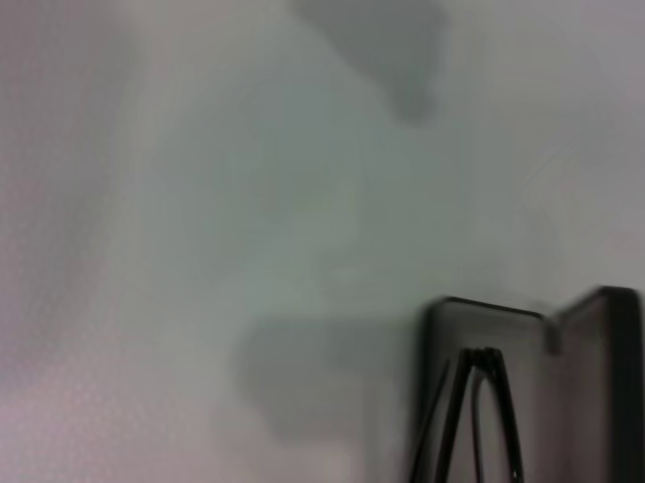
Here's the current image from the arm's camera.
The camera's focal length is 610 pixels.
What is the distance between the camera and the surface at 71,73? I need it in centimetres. The surface at 71,73 has a depth from the camera of 24.6 centimetres.
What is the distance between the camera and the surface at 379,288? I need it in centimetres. The surface at 379,288 has a depth from the camera of 27.5 centimetres.
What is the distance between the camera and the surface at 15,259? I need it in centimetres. The surface at 15,259 has a depth from the camera of 22.0 centimetres.
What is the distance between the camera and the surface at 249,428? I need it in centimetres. The surface at 249,428 has a depth from the camera of 23.8 centimetres.
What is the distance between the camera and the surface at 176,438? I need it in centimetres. The surface at 176,438 has a depth from the camera of 22.6 centimetres.
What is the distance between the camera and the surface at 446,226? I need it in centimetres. The surface at 446,226 has a depth from the camera of 29.7 centimetres.
